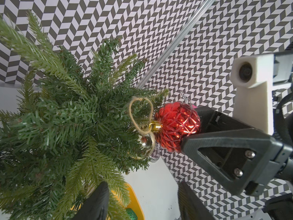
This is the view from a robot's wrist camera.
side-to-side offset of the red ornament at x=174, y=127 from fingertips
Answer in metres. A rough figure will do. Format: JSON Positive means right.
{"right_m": 0.04}
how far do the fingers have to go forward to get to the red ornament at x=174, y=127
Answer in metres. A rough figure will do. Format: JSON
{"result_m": 0.05}
